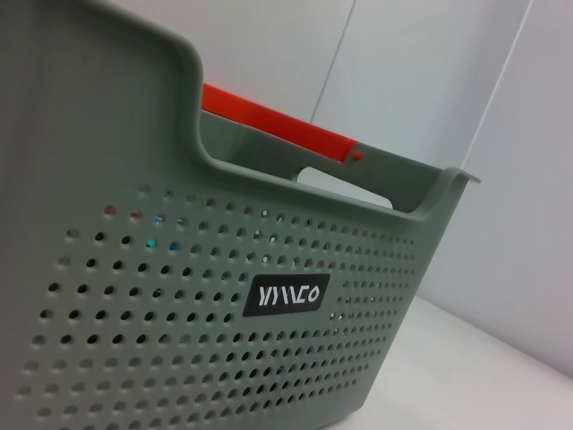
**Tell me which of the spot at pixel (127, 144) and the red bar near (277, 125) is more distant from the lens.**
The red bar near (277, 125).

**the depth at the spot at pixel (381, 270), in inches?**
13.1 inches.

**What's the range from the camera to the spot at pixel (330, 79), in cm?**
60.9 centimetres.

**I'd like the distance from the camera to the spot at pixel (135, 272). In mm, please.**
208 millimetres.

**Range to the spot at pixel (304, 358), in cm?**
30.5 centimetres.

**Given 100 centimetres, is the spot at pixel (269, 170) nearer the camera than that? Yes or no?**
Yes.

